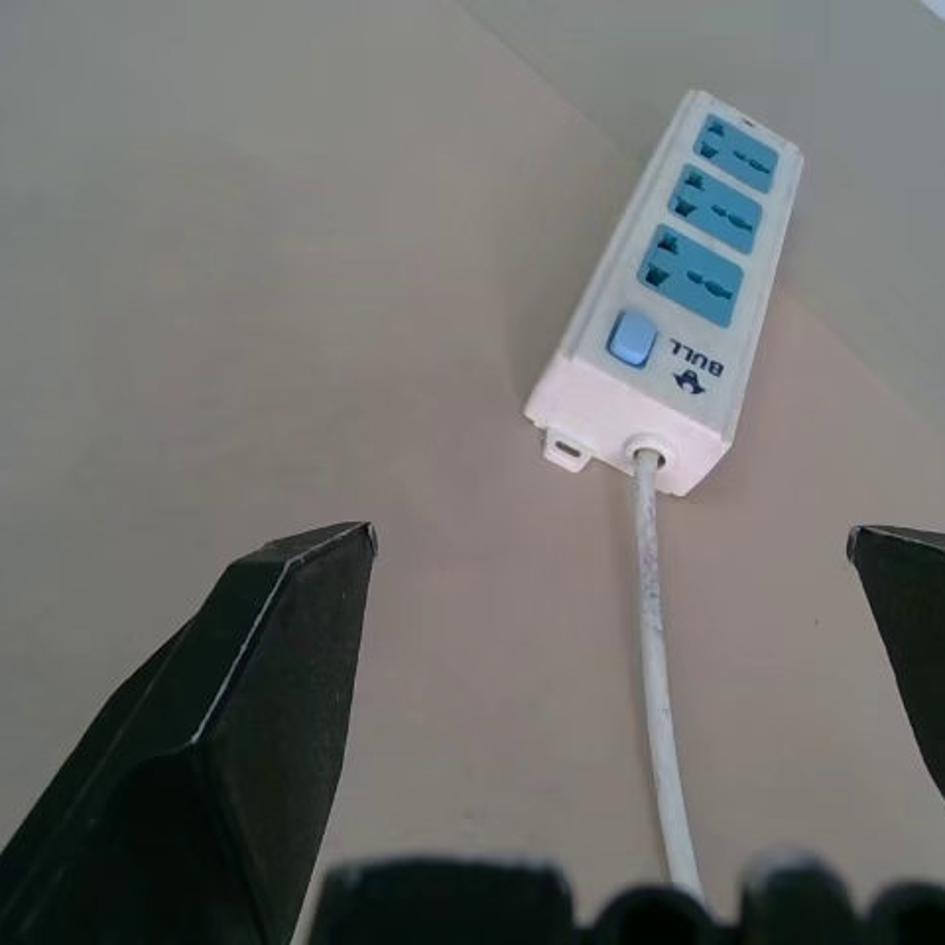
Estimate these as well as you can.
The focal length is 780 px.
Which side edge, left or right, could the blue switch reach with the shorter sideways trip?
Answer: right
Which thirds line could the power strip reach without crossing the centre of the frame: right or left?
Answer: right
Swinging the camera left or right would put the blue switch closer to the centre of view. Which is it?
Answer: right
